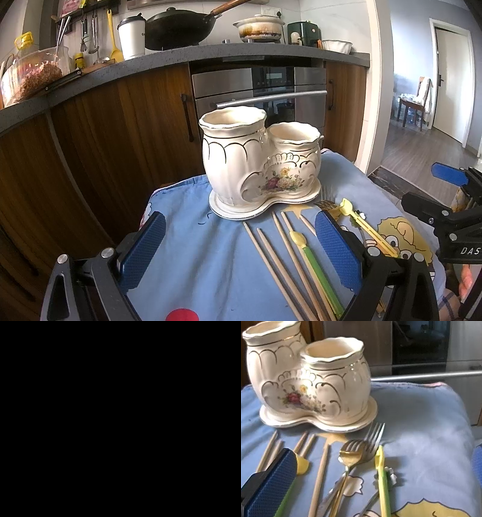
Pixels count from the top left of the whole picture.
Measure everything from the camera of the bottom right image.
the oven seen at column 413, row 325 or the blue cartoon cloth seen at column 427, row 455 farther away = The oven.
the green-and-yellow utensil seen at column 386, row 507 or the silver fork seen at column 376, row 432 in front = The green-and-yellow utensil.
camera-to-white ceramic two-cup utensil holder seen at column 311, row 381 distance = 0.25 m.
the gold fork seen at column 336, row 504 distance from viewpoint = 0.22 m.
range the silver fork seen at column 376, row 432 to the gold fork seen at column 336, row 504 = 0.12 m.
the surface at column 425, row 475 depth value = 0.24 m.
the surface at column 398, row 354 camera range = 0.66 m.
